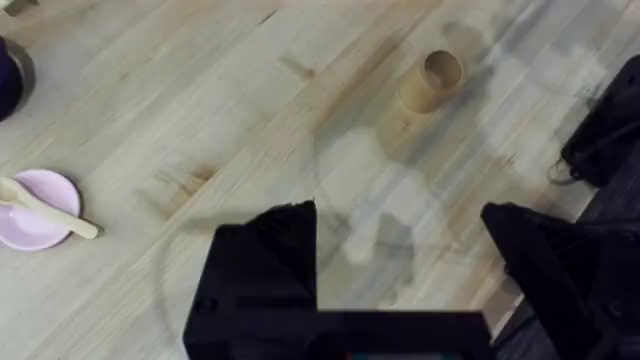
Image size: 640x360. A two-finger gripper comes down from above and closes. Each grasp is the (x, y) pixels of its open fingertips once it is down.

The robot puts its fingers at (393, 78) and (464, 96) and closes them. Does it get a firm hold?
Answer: Yes

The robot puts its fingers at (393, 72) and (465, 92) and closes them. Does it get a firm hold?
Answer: Yes

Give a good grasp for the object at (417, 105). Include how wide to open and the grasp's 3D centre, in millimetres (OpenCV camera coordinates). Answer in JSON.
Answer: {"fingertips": [[407, 58], [452, 106]], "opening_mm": 77, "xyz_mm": [131, -117, 423]}

